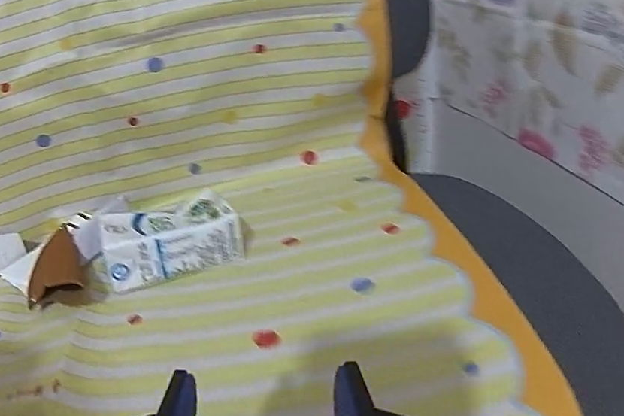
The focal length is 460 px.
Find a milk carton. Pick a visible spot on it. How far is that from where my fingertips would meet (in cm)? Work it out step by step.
Where the fingertips would meet: pixel (265, 399), depth ≈ 12.9 cm
Milk carton: pixel (148, 247), depth ≈ 33.3 cm
Ahead = object depth - fingertip depth = 33.3 - 12.9 = 20.4 cm
Right of the fingertips ≈ -8.4 cm
Down from the fingertips ≈ -5.4 cm
Straight-line distance = sqrt(ahead^2 + right^2 + down^2) = sqrt(20.4^2 + (-8.4)^2 + (-5.4)^2) = 22.7 cm
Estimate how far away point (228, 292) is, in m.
0.333
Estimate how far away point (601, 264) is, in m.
0.475
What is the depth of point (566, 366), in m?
0.214
